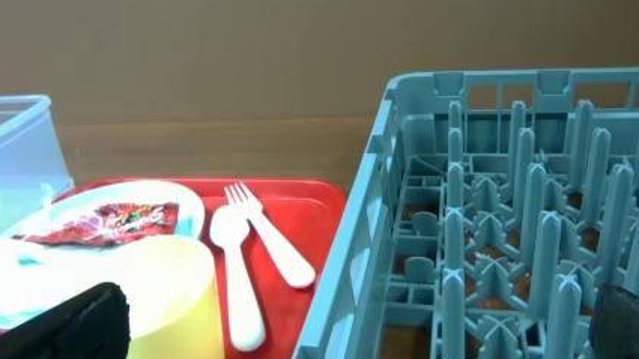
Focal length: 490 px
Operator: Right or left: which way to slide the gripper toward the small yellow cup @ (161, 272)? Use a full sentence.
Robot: With respect to the fingers, the small yellow cup @ (161, 272) is located on the left.
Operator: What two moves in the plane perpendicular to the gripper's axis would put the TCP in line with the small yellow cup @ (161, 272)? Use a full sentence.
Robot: In the gripper's frame, pointing the fingers straight at the small yellow cup @ (161, 272) calls for a shift of 11.7cm left and 12.5cm down.
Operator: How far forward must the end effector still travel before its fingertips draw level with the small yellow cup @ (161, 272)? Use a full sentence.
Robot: In the pointing direction, the distance still to close between the jaws and the small yellow cup @ (161, 272) is 15.3cm.
